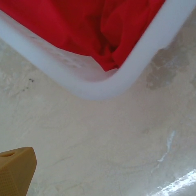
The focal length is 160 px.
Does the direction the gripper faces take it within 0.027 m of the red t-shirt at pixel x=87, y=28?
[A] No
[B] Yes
A
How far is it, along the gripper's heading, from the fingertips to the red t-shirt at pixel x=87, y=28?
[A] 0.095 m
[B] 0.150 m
A
